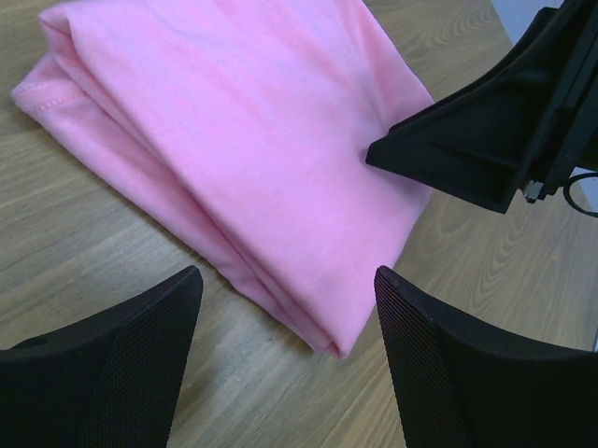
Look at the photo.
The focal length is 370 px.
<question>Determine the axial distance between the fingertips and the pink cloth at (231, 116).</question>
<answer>78 millimeters.</answer>
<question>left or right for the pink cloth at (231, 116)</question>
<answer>Left.</answer>
